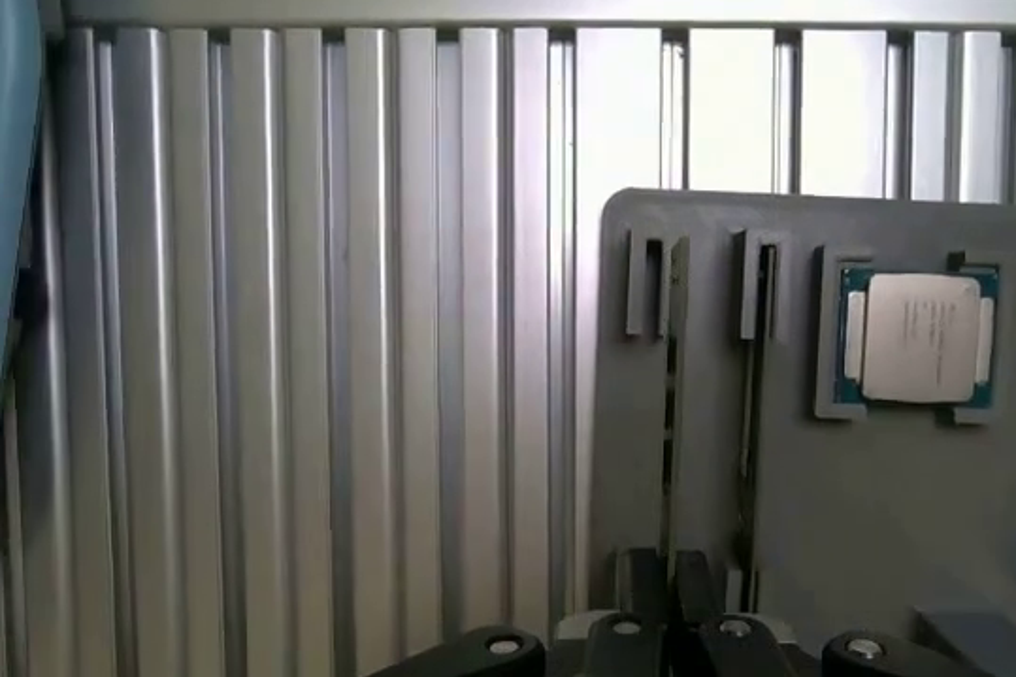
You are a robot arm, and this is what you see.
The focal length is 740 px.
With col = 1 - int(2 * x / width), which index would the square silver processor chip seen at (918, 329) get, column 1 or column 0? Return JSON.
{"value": "column 0"}
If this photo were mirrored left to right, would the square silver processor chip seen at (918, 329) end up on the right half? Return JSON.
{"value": "no"}
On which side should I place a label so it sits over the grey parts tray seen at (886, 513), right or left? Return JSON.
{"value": "right"}
